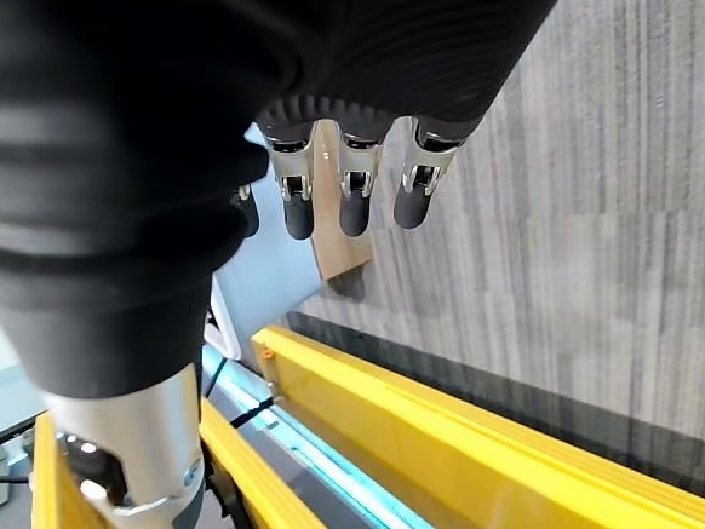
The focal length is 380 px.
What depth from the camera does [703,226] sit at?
1.441ft

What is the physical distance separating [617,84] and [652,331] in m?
0.309

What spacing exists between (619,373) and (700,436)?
0.113 m

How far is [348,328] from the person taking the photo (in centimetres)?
107.2

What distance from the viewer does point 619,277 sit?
1.713 ft

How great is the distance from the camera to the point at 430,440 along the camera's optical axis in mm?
676

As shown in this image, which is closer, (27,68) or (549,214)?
(27,68)

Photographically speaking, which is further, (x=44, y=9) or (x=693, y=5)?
(x=693, y=5)

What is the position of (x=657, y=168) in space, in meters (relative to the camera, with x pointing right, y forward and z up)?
(0.341, 0.452, 0.106)

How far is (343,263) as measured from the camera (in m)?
0.809

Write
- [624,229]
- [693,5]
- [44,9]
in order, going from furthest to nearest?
1. [624,229]
2. [693,5]
3. [44,9]

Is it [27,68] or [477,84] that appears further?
[477,84]

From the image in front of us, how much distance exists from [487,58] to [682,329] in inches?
22.57

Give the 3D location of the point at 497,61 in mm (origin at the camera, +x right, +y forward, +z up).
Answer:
(27, 75, 38)

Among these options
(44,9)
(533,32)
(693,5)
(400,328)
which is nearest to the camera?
(44,9)

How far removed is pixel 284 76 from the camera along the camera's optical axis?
0.058m

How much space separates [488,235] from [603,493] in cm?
37.8

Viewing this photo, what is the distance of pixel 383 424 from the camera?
2.579 ft

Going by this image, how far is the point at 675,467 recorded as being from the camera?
53.9 centimetres

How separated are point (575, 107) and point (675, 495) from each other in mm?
448

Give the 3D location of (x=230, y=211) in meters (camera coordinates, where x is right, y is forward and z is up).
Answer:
(-0.020, 0.063, 0.009)

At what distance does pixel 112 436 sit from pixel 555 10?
57.9 cm

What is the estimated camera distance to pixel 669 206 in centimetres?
45.7
